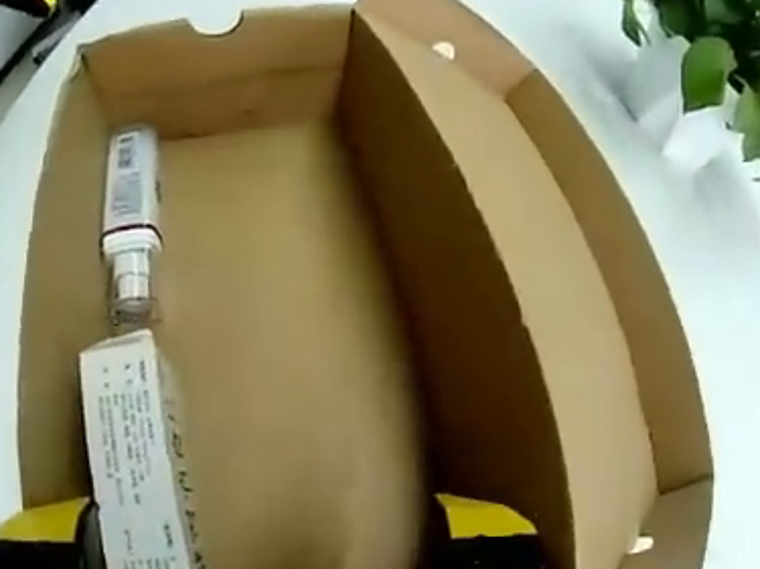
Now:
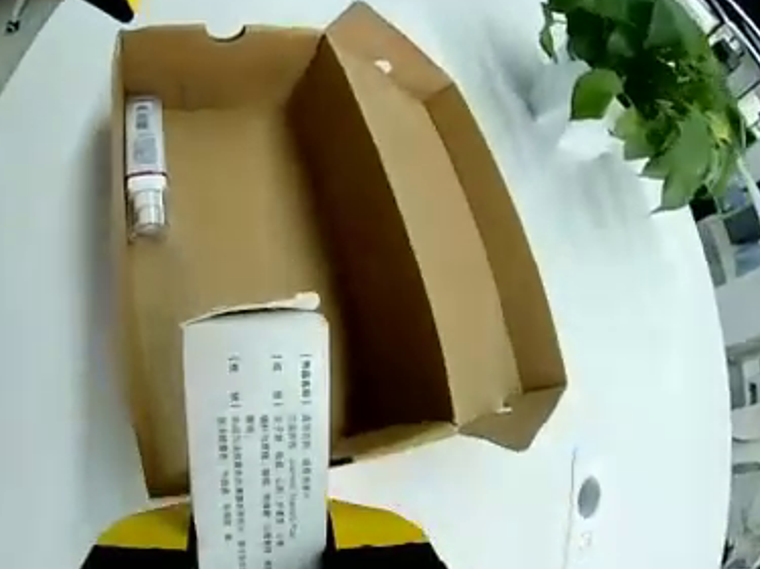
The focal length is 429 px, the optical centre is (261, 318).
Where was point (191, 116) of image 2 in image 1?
[200, 144]
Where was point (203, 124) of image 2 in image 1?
[217, 153]
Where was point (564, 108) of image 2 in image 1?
[671, 99]
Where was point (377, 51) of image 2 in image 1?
[433, 30]
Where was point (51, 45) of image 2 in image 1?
[52, 80]
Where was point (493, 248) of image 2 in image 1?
[621, 298]
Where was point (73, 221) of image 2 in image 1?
hidden
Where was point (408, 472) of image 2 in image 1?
out of view
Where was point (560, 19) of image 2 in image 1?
out of view
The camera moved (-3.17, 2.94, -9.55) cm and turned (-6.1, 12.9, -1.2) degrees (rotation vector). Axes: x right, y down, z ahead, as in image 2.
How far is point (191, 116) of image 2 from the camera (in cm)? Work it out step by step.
In image 1: (200, 144)
Lens distortion: too large to triangulate
Estimated depth ≈ 32.2 cm
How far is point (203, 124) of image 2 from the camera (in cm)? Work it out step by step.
In image 1: (217, 153)
Lens distortion: too large to triangulate
Estimated depth ≈ 32.2 cm
